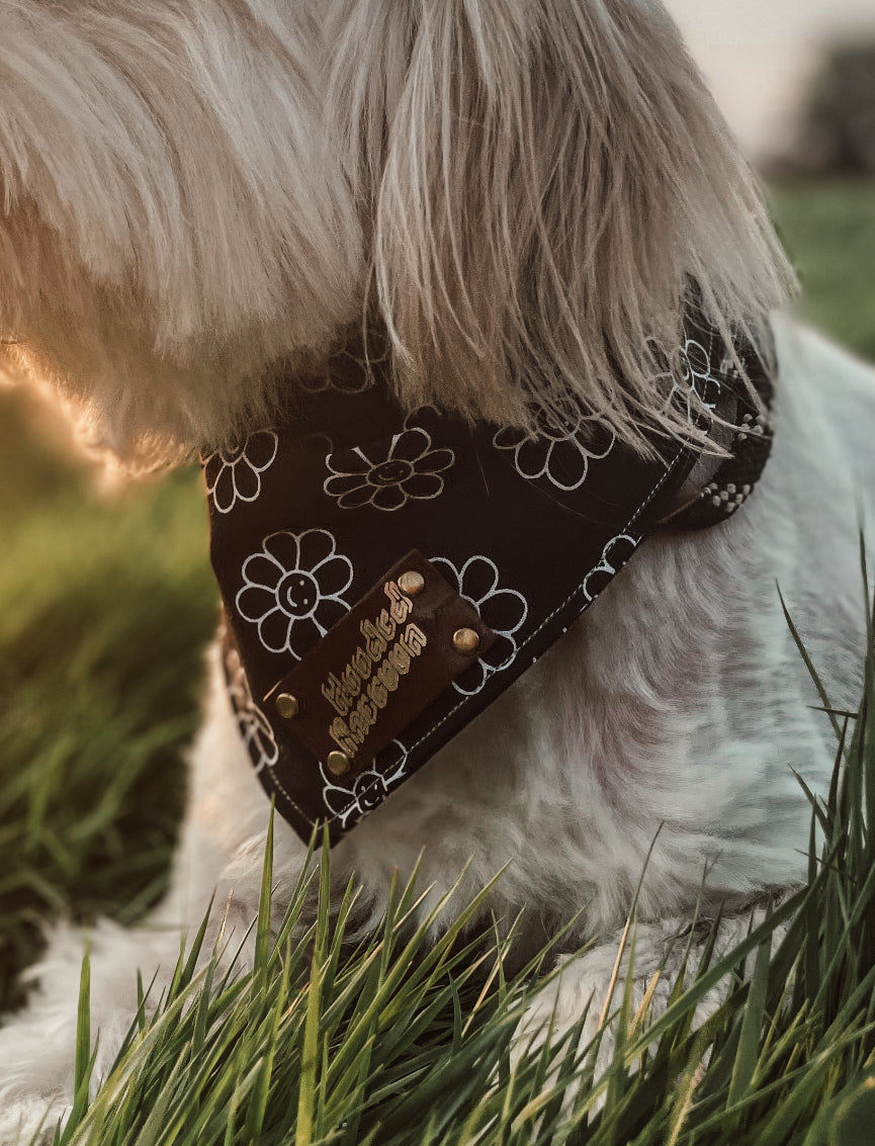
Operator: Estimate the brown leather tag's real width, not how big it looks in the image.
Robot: around 2.8 centimeters
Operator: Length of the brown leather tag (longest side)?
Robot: around 5.0 centimeters
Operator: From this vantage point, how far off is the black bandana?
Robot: around 40.4 centimeters
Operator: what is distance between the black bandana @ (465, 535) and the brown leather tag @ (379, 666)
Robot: around 3.7 centimeters
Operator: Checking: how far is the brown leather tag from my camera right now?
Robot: around 40.8 centimeters
